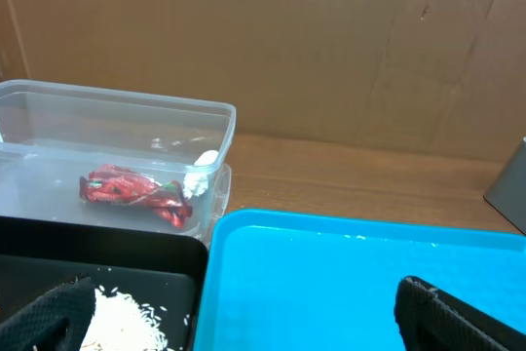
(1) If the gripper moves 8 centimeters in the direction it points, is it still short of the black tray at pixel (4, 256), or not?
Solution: yes
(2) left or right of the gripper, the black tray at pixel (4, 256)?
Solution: Confirmed: left.
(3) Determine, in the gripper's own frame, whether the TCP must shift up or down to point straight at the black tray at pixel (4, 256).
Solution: The gripper should go down.
